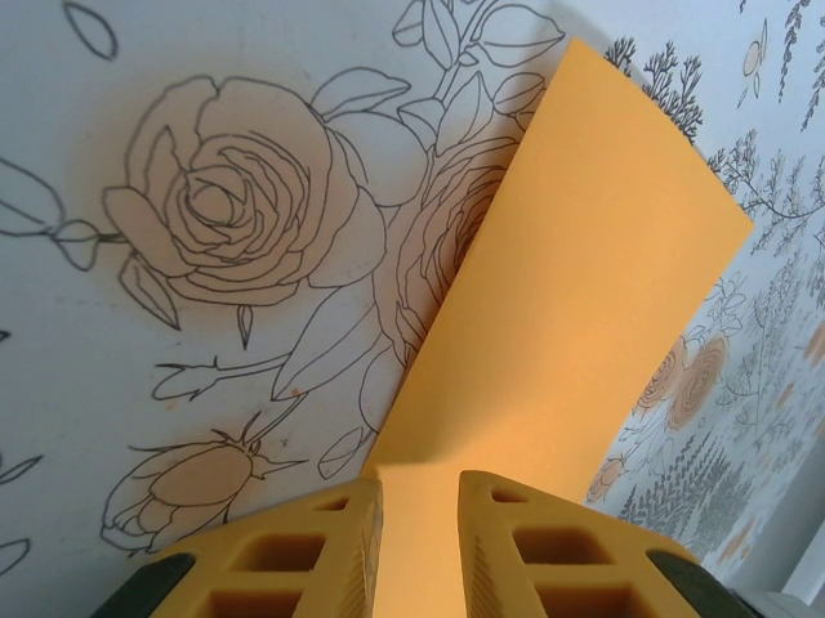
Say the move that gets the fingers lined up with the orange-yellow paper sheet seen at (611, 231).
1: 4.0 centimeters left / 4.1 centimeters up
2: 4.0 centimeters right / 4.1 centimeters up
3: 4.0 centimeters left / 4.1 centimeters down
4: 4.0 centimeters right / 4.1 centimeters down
2
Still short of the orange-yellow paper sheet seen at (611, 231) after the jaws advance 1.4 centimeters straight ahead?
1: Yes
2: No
1
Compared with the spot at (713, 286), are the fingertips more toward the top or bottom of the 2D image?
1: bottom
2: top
1
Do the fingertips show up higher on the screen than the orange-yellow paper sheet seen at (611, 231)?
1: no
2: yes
1
